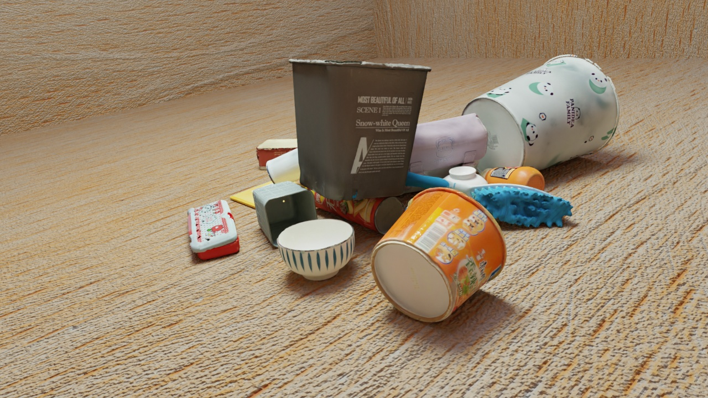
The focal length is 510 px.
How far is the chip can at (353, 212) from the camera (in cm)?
94.5
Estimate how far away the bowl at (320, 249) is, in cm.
76.9
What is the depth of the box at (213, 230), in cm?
94.0
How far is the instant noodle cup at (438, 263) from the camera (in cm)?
64.4
